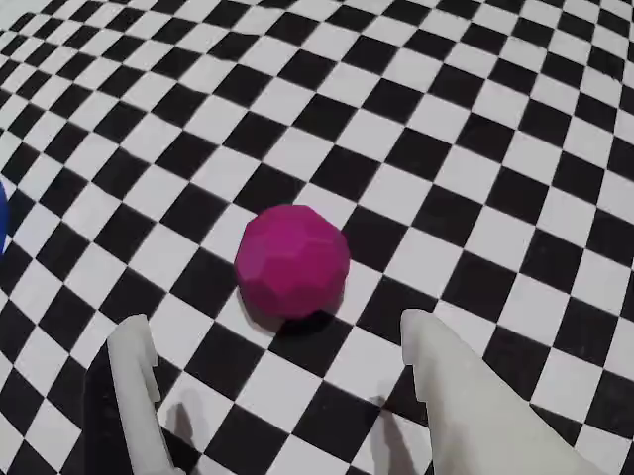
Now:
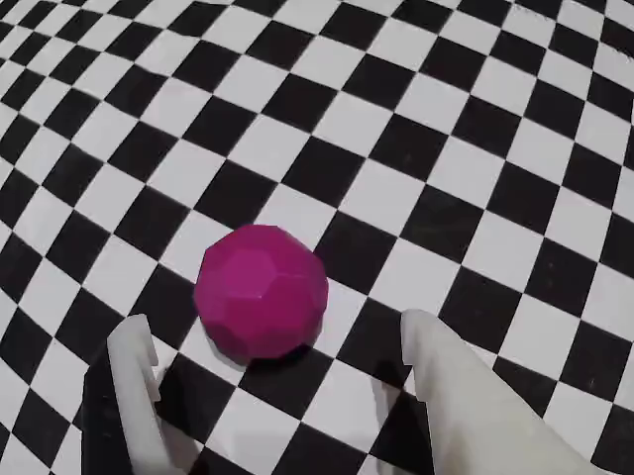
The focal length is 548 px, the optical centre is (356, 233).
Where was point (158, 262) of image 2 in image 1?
[199, 246]
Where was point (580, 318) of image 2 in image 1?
[569, 294]
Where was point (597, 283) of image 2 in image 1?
[584, 265]
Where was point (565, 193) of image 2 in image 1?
[554, 192]
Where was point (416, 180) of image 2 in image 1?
[425, 181]
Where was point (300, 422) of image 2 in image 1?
[322, 380]
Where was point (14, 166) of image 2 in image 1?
[63, 165]
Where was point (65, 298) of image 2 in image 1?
[111, 276]
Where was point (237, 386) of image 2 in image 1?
[266, 349]
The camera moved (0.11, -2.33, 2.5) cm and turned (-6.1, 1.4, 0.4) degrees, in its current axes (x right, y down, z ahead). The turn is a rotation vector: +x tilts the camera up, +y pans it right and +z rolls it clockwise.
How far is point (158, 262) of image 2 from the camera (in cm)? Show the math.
Same point in image 1: (199, 246)
Lens distortion: too large to triangulate
Depth by eye ≈ 15.4 cm
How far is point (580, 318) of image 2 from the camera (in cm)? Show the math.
Same point in image 1: (569, 294)
Lens distortion: too large to triangulate
Depth by eye ≈ 14.8 cm
